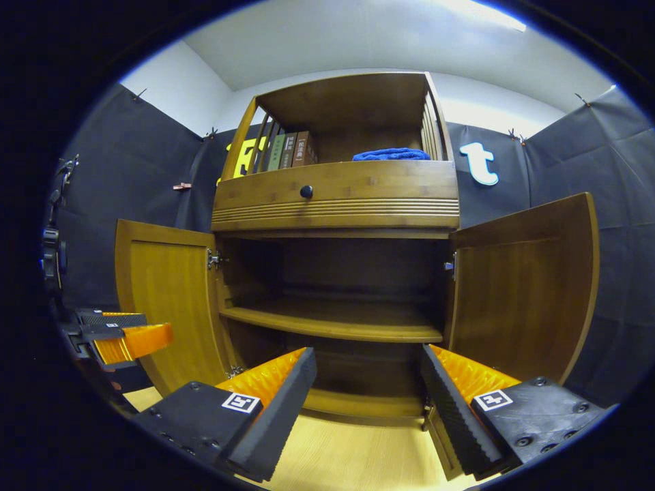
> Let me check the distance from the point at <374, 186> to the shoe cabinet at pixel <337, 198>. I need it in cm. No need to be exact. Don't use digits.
seven centimetres
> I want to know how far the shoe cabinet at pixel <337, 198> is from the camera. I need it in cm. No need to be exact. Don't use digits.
forty-one centimetres
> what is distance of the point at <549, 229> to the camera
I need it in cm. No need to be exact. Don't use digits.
eleven centimetres
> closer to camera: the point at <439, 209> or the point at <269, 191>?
the point at <439, 209>
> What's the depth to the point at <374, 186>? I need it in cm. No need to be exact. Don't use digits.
thirty-nine centimetres
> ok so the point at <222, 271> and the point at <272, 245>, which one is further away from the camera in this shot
the point at <272, 245>
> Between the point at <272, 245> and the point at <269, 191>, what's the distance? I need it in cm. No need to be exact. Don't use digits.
thirty-three centimetres
